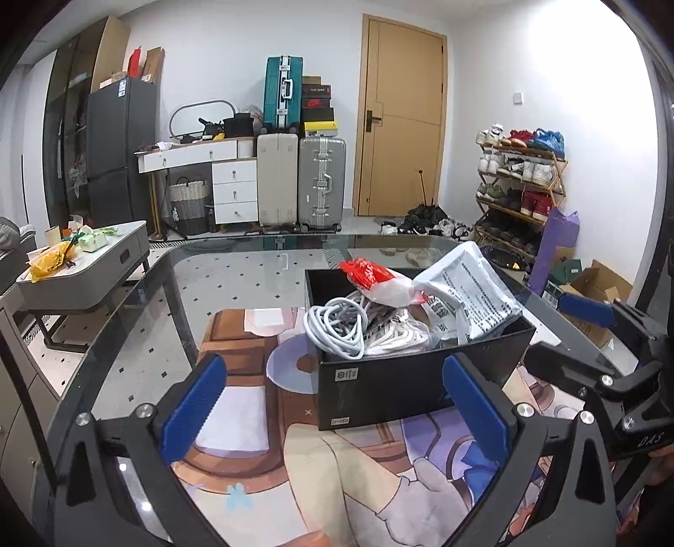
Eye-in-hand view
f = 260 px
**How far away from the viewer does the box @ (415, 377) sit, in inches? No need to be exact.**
about 6 in

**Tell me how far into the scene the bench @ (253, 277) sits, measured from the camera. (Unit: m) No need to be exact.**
about 0.41 m

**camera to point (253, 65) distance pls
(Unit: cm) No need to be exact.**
about 159 cm

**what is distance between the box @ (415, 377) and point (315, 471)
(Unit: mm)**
about 92 mm

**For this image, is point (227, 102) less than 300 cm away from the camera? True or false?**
true

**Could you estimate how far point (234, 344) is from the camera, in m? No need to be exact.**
about 0.24 m

